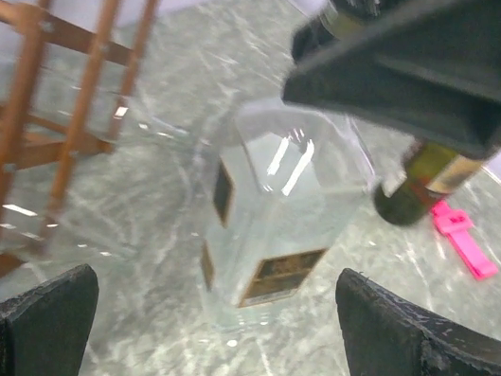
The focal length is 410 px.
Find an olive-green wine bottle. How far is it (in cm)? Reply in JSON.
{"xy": [438, 170], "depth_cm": 44.2}
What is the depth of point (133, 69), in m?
0.476
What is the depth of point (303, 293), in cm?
46.5
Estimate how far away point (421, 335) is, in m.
0.087
